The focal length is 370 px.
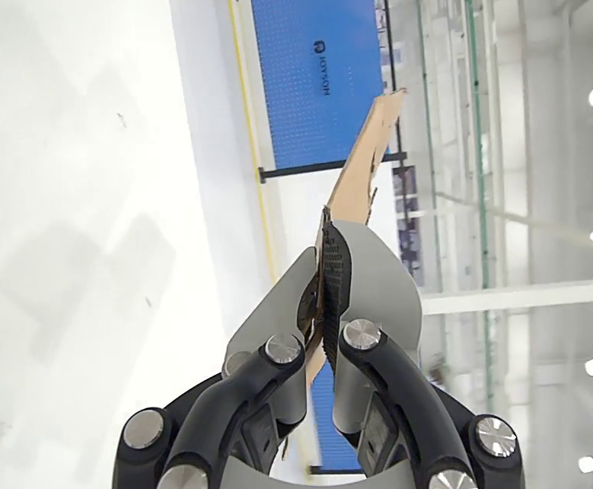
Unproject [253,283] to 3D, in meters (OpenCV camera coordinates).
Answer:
(-0.338, 0.290, 2.605)

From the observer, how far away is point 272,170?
3.036 m

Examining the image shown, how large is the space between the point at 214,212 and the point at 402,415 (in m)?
2.121

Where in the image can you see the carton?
(367,162)

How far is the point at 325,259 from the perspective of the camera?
0.122m

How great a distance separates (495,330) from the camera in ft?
15.128

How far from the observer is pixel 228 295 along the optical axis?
2215mm

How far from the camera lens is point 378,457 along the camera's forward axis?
0.082m

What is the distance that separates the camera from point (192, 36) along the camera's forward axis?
80.10 inches

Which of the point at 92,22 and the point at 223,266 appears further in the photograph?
the point at 223,266

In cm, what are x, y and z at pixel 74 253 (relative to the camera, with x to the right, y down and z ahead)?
(-16.4, 0.8, 27.7)

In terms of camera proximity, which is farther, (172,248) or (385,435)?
(172,248)

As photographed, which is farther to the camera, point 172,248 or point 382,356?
point 172,248

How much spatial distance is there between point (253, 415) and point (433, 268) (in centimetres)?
475.2

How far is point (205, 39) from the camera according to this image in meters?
2.176

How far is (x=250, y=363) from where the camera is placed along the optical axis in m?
0.085

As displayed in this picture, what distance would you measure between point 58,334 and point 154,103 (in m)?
0.244

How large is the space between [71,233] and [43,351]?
83mm
